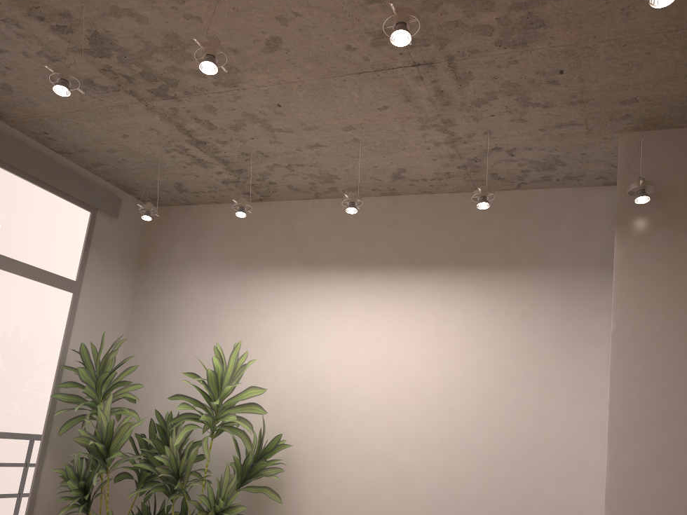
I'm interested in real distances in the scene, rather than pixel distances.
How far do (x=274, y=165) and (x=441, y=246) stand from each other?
53.2 inches

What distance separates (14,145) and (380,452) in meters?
3.37

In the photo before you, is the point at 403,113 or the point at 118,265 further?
the point at 118,265

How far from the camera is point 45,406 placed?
4659mm

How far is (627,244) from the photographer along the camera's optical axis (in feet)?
11.0

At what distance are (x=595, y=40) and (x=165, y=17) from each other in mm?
2002

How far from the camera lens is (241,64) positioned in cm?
339

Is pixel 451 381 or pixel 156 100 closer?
pixel 156 100

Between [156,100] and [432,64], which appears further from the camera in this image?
[156,100]

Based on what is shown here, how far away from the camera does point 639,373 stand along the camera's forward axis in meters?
3.12

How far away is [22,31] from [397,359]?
300 centimetres

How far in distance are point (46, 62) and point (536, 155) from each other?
2.94 metres

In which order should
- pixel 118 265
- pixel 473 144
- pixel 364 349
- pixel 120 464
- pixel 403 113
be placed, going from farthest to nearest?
pixel 118 265 > pixel 120 464 > pixel 364 349 > pixel 473 144 > pixel 403 113

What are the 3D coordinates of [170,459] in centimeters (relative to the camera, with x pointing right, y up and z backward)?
(-110, -129, -383)

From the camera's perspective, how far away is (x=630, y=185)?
10.7 feet

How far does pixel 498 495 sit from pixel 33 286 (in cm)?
363

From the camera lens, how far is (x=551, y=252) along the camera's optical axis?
421cm

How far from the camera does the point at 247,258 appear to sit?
519 cm

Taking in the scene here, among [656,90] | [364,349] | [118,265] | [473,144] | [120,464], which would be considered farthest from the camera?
[118,265]

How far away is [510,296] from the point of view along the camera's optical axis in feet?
13.9

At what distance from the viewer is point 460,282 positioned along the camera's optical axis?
4.40m

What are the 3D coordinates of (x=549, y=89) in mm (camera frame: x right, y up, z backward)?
(1051, 854, -3249)

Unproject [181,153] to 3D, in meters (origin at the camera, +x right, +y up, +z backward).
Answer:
(-1.18, 0.75, -4.58)
